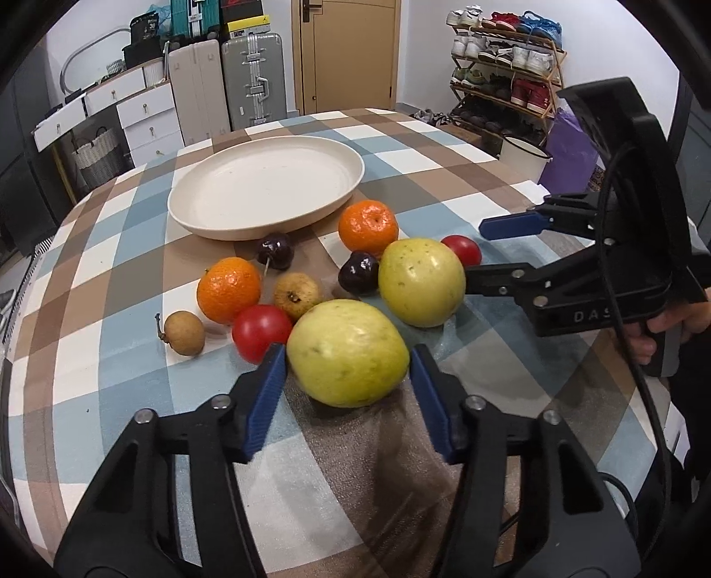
The nearer to the camera, of the cream plate at (267, 187) and pixel (242, 496), is pixel (242, 496).
The depth of the wooden door at (347, 54) is 216.7 centimeters.
Of pixel (476, 423) and pixel (533, 153), the one farther from the camera is pixel (533, 153).
A straight line from the wooden door at (347, 54) to the cream plate at (267, 187) would be 290.4 centimeters long.
Relative to the camera, pixel (432, 70) sits at a depth of 216.7 centimeters.
Relative to the camera, pixel (457, 123) sits at a depth of 188.5 centimeters.
Relative to the camera, pixel (287, 303) sits at a depth of 18.4 centimeters.
